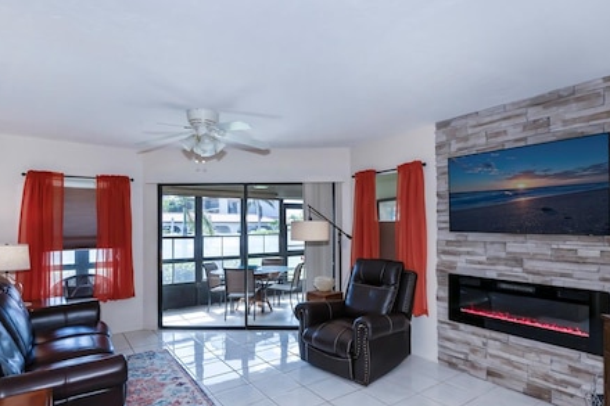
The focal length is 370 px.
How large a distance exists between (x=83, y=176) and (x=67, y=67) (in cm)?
255

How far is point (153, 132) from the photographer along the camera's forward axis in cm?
432

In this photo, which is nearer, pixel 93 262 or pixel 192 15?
pixel 192 15

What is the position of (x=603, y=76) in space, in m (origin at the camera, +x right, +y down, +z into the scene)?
(2.23, -0.93, 2.73)

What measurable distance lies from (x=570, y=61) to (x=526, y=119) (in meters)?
0.73

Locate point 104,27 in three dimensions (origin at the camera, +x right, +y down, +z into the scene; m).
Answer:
(-1.09, -0.95, 2.17)

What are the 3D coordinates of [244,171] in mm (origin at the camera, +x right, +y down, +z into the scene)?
(-823, -416, 5235)

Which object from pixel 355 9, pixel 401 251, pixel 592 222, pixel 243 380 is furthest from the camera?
pixel 401 251

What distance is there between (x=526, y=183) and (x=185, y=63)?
2850mm

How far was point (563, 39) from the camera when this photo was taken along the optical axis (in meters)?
2.23

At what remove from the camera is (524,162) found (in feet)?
10.2

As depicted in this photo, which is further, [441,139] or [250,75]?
[441,139]

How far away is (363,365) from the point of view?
10.5 feet

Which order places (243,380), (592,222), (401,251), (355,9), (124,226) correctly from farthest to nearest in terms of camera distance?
(124,226) > (401,251) > (243,380) > (592,222) > (355,9)

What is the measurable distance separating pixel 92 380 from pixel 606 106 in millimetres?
3907

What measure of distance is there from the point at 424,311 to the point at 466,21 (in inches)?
112

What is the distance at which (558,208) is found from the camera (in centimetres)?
289

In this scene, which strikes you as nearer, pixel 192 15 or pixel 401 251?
pixel 192 15

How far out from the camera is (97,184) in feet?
16.0

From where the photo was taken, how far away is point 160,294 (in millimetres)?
5306

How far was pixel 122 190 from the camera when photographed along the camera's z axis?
498 cm

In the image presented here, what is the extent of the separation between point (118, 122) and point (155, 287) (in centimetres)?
242

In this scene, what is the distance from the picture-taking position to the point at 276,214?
18.0 ft
